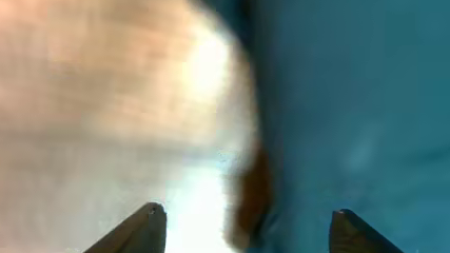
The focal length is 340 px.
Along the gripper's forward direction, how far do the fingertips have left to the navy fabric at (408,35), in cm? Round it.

11

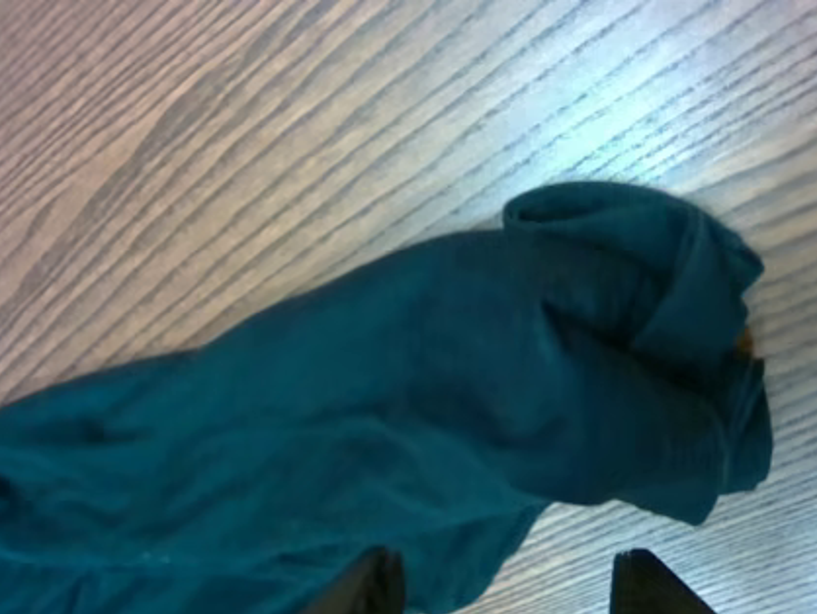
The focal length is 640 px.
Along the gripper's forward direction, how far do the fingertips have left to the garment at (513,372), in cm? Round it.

13

